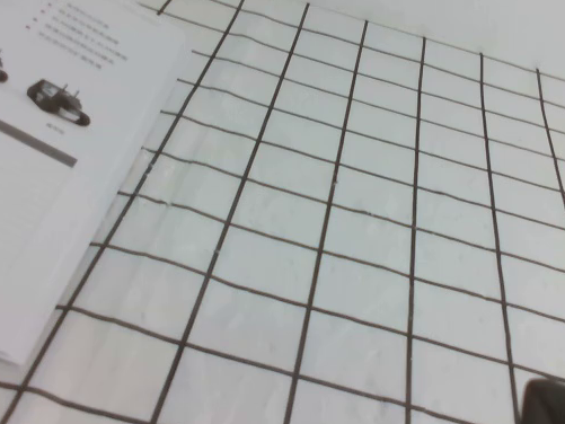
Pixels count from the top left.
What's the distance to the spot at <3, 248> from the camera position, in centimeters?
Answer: 28.8 cm.
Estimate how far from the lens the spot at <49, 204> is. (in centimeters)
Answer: 31.6 cm.
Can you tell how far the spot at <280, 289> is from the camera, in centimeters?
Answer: 32.6 cm.
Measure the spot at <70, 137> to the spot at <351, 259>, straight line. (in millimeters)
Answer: 156 mm.
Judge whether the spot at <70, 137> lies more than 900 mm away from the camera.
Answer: No.
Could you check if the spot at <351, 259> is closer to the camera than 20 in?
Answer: Yes.
